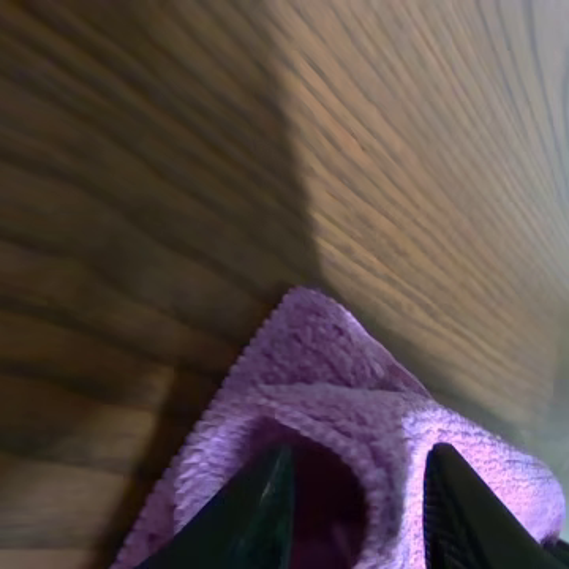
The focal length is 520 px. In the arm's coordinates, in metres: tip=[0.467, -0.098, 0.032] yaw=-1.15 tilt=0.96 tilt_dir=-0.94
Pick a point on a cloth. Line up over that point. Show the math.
Cloth: at (318, 364)
Spot straight below the gripper: (212, 405)
Offset right in the picture ≈ 0.033 m
Offset up in the picture ≈ 0.000 m
Picture right, in the arm's axes = (cos(yaw), sin(yaw)) = (cos(-1.15), sin(-1.15)) = (0.408, -0.913)
Picture up, in the arm's axes = (-sin(yaw), cos(yaw)) = (0.913, 0.408)
Move = offset right · picture right + offset up · picture up = 0.033 · (0.408, -0.913) + 0.000 · (0.913, 0.408) = (0.013, -0.030) m
New position = tip + move = (0.467, -0.098) + (0.013, -0.030) = (0.480, -0.128) m
Distance to move = √(0.013² + (-0.030)²) = 0.033 m
Lined up already (within 0.02 m)? 0.033 ≥ 0.02, so no
